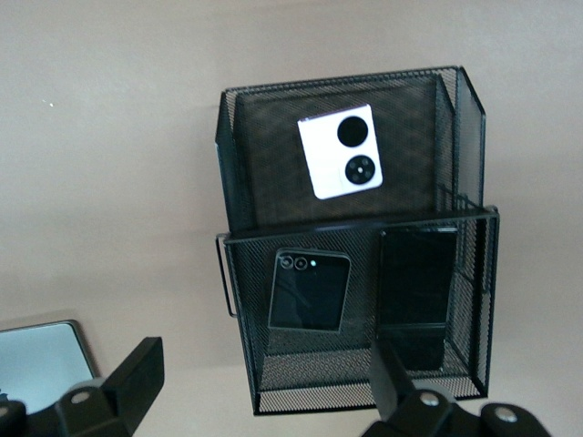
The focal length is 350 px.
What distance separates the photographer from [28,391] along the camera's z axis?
1.777ft

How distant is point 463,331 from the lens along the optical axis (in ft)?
1.28

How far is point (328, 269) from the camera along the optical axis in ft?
1.12

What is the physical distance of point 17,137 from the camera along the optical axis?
44.3cm

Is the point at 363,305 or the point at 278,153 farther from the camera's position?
the point at 278,153

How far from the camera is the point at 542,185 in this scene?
45.1 cm

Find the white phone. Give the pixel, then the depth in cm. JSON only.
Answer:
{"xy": [342, 151], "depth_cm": 42.2}

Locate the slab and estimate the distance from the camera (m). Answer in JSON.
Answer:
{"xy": [414, 291], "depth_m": 0.346}

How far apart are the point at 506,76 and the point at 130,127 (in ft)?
1.51

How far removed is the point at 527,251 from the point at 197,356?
495 millimetres

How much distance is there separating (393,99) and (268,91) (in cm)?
15.2

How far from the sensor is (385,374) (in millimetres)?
123

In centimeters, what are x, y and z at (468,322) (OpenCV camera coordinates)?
(18.7, 11.0, 37.4)

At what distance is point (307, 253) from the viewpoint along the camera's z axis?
33.4cm

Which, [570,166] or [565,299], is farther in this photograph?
[565,299]

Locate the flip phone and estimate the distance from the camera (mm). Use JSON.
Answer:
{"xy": [309, 289], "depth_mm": 346}

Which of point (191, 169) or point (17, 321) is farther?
point (17, 321)

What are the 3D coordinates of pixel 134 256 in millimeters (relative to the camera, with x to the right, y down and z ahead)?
(-220, 50, 485)

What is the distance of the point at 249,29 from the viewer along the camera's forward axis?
0.41m

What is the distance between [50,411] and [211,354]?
0.45 m
